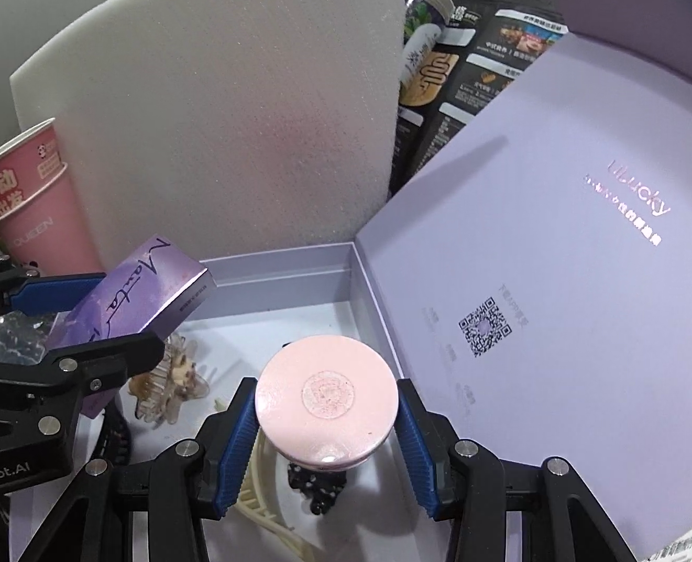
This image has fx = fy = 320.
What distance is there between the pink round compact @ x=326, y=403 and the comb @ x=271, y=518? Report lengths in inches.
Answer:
3.6 inches
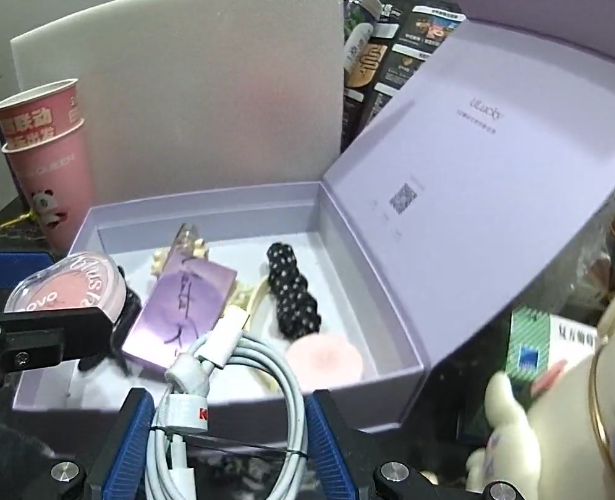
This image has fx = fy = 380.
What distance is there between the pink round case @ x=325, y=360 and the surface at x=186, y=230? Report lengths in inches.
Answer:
5.9 inches
